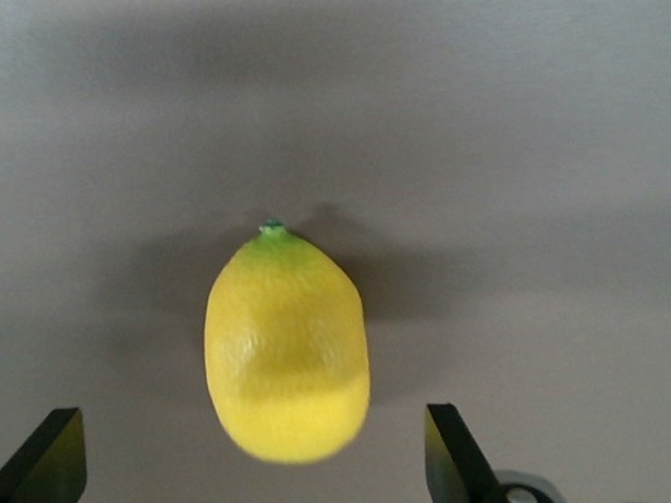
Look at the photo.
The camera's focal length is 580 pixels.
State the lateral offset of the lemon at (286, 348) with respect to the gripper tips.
0.3 inches to the right
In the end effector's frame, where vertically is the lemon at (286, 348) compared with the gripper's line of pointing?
0.3 inches up
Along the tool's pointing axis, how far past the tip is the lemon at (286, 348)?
1.2 inches
